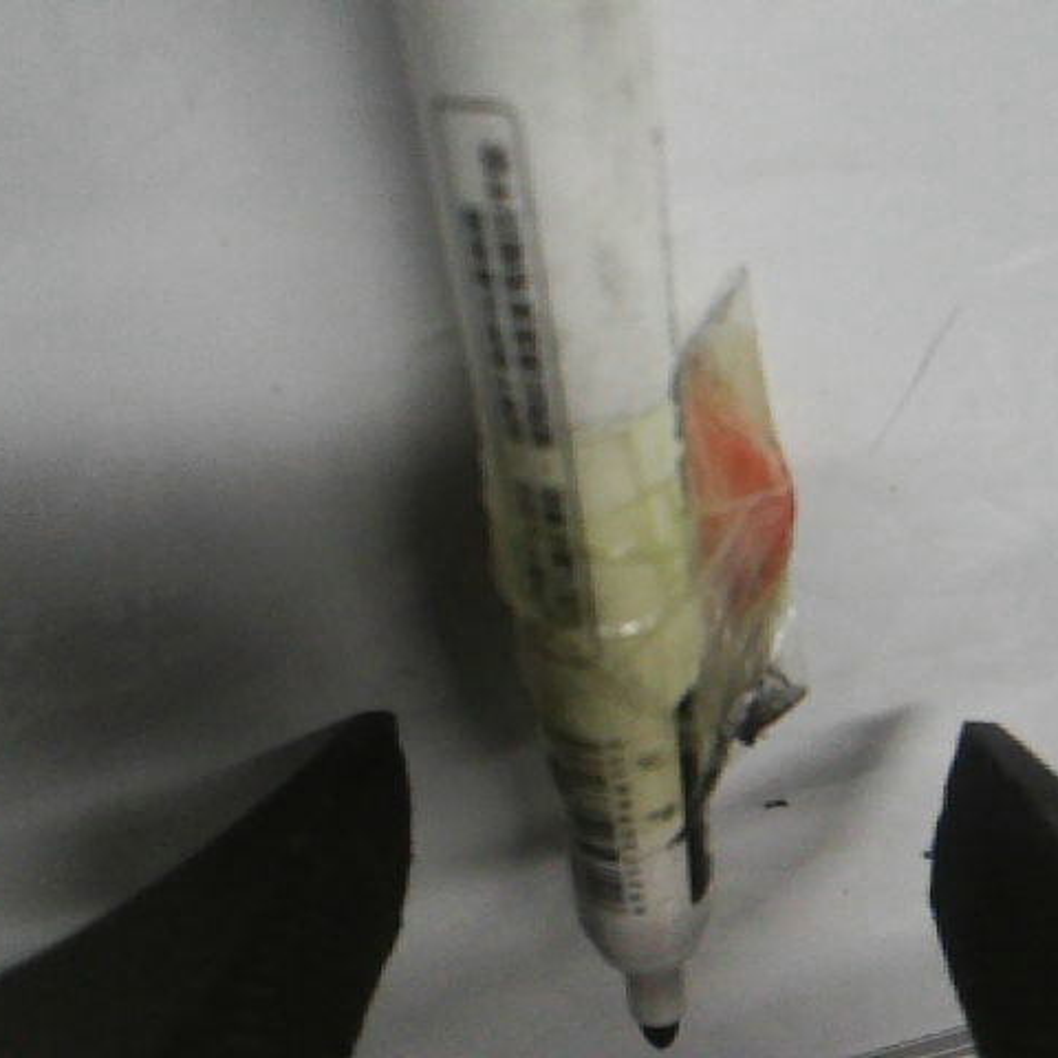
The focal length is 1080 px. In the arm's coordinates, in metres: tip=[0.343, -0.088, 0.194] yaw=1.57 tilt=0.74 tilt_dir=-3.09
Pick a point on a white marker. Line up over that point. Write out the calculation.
White marker: at (534, 89)
Where the gripper would land: (671, 793)
Error right in the image ≈ -0.008 m
Error up in the image ≈ 0.030 m
Image right, in the arm's axes = (cos(yaw), sin(yaw)) = (cos(1.57), sin(1.57)) = (0.001, 1.000)
Image up, in the arm's axes = (-sin(yaw), cos(yaw)) = (-1.000, 0.001)
Move = error right × image right + error up × image up = -0.008 × (0.001, 1.000) + 0.030 × (-1.000, 0.001) = (-0.030, -0.008) m
Target = tip + move = (0.343, -0.088) + (-0.030, -0.008) = (0.313, -0.096) m
Distance to move = √((-0.030)² + (-0.008)²) = 0.031 m
Lined up before the move (within 0.02 m)? 0.031 ≥ 0.02, so no
